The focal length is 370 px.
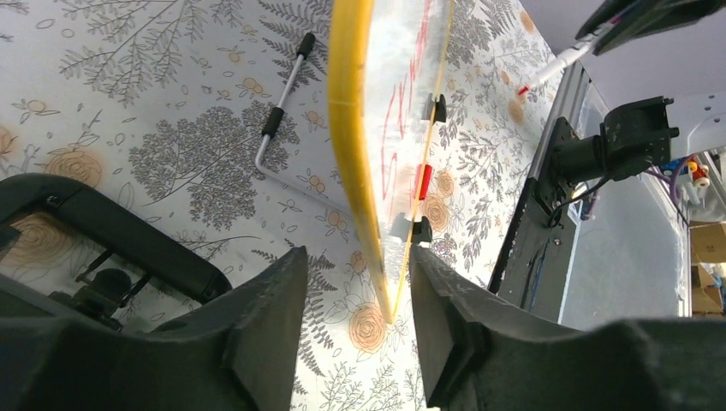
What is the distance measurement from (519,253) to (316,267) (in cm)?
29.2

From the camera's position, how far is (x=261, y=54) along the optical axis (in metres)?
0.316

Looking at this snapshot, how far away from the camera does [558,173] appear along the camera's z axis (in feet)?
1.830

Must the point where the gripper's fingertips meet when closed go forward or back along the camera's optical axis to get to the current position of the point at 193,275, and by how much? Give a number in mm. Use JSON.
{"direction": "forward", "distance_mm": 75}

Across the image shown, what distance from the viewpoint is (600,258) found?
60.1cm

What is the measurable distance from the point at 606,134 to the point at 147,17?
55.1cm

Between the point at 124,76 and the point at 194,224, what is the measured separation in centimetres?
11.2

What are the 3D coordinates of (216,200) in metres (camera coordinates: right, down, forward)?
(-0.108, -0.006, 0.266)

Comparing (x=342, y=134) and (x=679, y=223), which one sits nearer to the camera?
(x=342, y=134)

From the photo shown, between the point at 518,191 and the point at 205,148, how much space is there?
0.406 meters

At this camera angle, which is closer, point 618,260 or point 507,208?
point 507,208

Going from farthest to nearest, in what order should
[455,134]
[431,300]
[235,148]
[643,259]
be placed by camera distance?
[643,259], [455,134], [235,148], [431,300]

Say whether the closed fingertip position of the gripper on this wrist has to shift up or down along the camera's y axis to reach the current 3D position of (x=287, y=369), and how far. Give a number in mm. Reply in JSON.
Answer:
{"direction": "down", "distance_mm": 26}

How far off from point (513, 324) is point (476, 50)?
53.5cm

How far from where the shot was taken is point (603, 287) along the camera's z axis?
586 mm

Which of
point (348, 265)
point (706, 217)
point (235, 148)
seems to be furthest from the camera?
point (706, 217)

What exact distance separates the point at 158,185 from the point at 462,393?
0.800ft

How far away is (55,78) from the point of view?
8.90 inches

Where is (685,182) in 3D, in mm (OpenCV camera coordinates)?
(841, -70, 954)

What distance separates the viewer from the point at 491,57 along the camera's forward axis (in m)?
0.547

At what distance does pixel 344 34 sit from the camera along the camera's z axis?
0.198 feet

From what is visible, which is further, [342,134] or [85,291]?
[85,291]

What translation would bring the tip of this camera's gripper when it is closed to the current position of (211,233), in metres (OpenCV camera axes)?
(-0.106, -0.002, 0.110)

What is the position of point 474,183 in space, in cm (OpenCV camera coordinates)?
(13.5, -3.2, 45.1)

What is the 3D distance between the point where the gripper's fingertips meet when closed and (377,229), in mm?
41

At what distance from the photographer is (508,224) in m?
0.474

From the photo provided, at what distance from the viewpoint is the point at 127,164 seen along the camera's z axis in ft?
0.782
